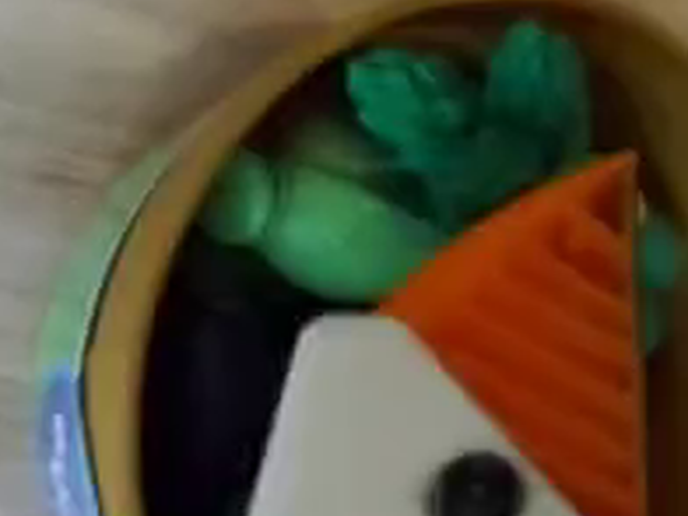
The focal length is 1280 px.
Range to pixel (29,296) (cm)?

28.2 cm.

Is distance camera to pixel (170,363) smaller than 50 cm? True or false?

True.

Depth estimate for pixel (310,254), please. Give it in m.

0.216 m.

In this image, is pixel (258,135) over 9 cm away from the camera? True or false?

True.

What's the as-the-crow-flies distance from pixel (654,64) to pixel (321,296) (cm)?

7.7 cm.

